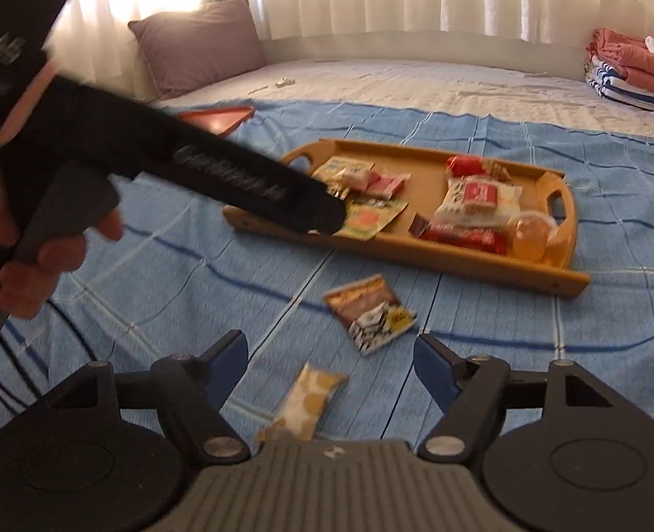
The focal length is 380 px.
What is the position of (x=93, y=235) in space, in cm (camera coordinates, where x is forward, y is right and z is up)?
(44.2, -31.3, 3.7)

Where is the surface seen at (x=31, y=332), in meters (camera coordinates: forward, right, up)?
(0.292, -0.295, -0.071)

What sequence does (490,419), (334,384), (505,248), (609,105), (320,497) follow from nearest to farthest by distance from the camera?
(320,497), (490,419), (334,384), (505,248), (609,105)

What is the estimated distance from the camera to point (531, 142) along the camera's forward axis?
0.584 metres

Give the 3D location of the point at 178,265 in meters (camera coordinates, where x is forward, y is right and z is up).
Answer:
(0.370, -0.152, 0.000)

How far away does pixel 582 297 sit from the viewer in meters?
0.285

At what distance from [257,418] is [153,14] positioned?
1587 millimetres

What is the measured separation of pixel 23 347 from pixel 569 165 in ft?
2.474

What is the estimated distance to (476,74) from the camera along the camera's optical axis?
1177 millimetres

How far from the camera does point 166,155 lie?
9.4cm

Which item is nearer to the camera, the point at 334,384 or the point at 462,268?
the point at 334,384

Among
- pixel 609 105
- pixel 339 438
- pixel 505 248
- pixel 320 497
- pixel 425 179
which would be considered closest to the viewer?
pixel 320 497

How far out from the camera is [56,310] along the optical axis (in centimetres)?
31.3

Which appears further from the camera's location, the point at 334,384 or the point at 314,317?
the point at 314,317

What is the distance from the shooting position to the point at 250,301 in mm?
323

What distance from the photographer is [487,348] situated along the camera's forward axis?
259 millimetres

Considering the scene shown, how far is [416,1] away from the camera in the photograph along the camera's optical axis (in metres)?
1.297

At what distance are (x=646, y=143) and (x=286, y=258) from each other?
808 millimetres

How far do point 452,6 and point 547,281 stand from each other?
1477 mm

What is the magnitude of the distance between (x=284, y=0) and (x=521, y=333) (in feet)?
6.028

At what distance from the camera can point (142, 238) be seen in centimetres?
42.0

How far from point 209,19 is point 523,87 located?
1285mm

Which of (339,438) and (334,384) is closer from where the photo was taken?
(339,438)
